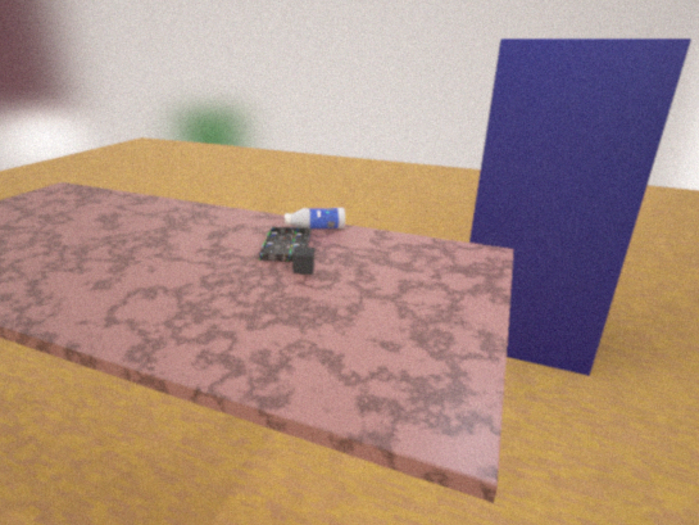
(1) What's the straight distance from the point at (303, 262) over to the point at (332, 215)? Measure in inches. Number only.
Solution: 10.3
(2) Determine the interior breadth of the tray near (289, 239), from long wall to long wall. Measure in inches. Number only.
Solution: 3.8
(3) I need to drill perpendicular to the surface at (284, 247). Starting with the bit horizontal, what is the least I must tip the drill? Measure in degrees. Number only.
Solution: 85
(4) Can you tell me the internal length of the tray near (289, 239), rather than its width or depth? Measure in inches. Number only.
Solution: 6.4
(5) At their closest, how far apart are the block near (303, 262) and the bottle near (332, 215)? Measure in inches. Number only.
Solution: 7.7
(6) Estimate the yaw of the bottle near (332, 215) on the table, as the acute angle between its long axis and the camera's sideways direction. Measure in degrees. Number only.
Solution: 10
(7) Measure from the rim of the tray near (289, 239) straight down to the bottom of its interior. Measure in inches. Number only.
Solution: 0.6
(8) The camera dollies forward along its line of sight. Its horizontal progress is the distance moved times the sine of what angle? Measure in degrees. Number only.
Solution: 65
